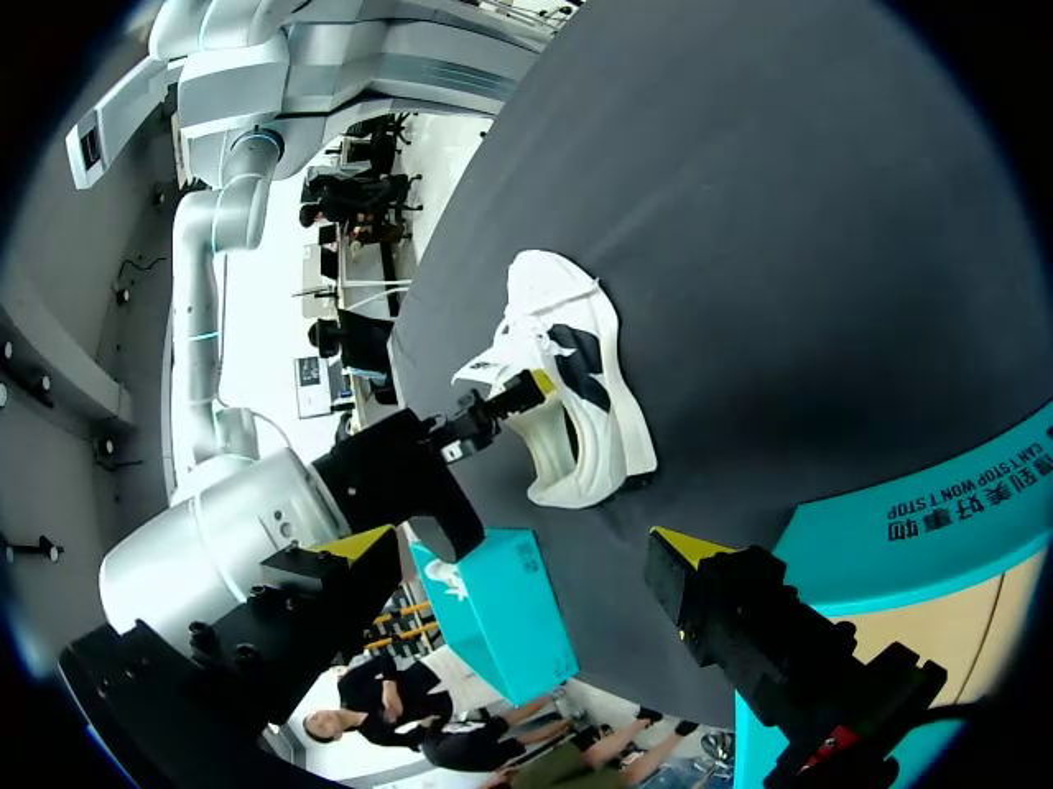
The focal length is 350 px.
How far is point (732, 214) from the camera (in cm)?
21.5
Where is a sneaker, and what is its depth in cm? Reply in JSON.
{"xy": [556, 329], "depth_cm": 33.2}
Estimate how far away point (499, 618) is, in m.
0.459
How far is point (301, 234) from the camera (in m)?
3.113
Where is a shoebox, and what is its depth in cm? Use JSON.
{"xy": [496, 607], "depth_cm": 46.3}
